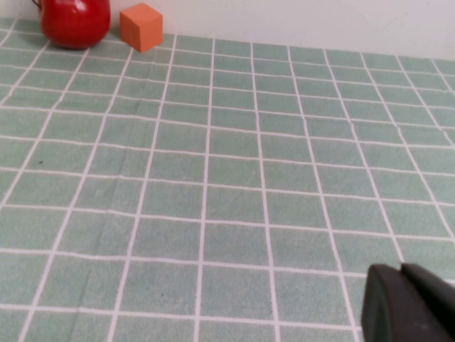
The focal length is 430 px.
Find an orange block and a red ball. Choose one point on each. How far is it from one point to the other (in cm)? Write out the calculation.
Orange block: at (141, 26), depth ≈ 49.3 cm
Red ball: at (74, 21), depth ≈ 45.8 cm
Difference in the image plane ≈ 6.5 cm
Depth difference = 49.3 - 45.8 = 3.5 cm
Total distance = √(difference in the image plane² + depth difference²) = √(6.5² + 3.5²) = 7.4 cm
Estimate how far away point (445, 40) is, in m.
0.582
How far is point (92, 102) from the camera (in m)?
0.422
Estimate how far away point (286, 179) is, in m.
0.376
